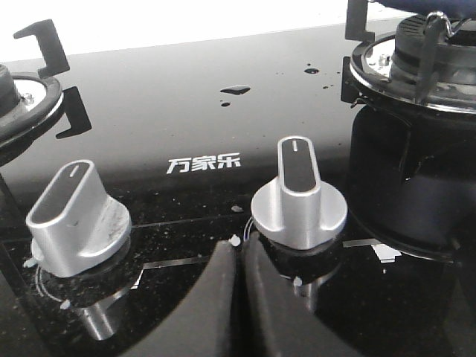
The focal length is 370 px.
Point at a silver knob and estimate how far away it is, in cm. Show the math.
Location: (298, 210)
Opposite edges: (254, 219), (321, 180)
Size in the image = √((321 − 254)² + (219 − 180)²) = 78 px
Actual size ≈ 3.2 cm
Distance from the camera = focal length × actual size ÷ size in the image = 370 × 3.2 ÷ 78 = 15.2 cm
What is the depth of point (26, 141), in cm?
28.7
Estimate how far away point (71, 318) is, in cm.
15.0
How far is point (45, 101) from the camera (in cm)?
33.0
